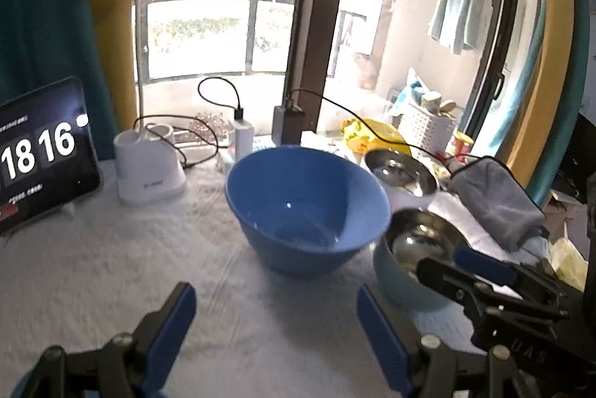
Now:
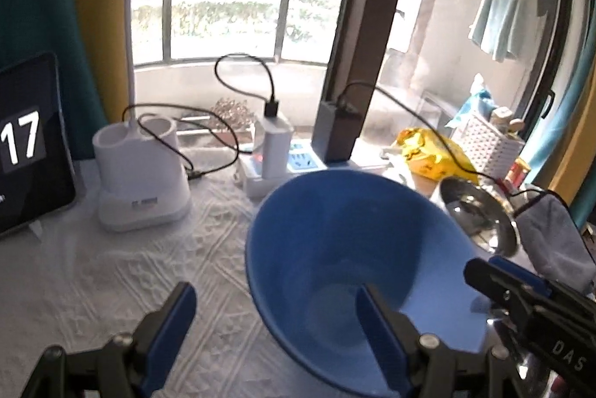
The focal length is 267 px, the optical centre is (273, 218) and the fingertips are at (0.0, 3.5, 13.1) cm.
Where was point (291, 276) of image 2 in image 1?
[256, 216]
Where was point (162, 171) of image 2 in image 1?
[165, 161]
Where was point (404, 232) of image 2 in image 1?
[333, 184]
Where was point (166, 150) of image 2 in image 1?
[167, 147]
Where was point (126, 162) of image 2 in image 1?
[139, 156]
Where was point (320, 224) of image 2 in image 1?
[273, 182]
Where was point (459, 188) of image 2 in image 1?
[381, 156]
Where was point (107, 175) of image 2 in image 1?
[123, 167]
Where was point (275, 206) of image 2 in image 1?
[240, 172]
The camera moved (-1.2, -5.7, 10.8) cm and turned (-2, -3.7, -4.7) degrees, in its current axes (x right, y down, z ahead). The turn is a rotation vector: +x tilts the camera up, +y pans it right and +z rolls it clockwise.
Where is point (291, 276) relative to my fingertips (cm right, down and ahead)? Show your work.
In image 1: (256, 216)
Lens distortion: small
With the camera's turn undone = (256, 216) rotated by (2, 3.7, 4.7) degrees = (274, 206)
Disparity in y = 206 - 276 = -70 px
Pixels from centre = 206 - 218 = -12 px
Depth = (focal length · move down - pixels from centre · move ahead) / disparity = (267 · (-5.7) - (-12) · 10.8) / (-70) = (-1521.9 - (-129.6)) / (-70) = -1392.3 / (-70) = 19.9 cm
Right of the camera = (x - centre x) · depth / focal length = (291 - 273) · 19.9 / 267 = 1.3 cm
Down from the camera = (y - centre y) · depth / focal length = (276 - 218) · 19.9 / 267 = 4.3 cm
Offset = (right, down, depth) - fingertips = (1.3, 4.3, 19.9) - (0.0, 3.5, 13.1) = (1.3, 0.8, 6.8) cm
Between the fingers? no
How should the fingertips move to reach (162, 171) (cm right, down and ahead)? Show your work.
In image 1: (165, 161)
Lens distortion: too large to triangulate
Depth ≈ 25.0 cm
Right of the camera ≈ -11.2 cm
Down from the camera ≈ -4.8 cm
Offset = (right, down, depth) - fingertips = (-11.2, -4.8, 25.0) - (0.0, 3.5, 13.1) = (-11.2, -8.3, 11.9) cm
Between the fingers? no
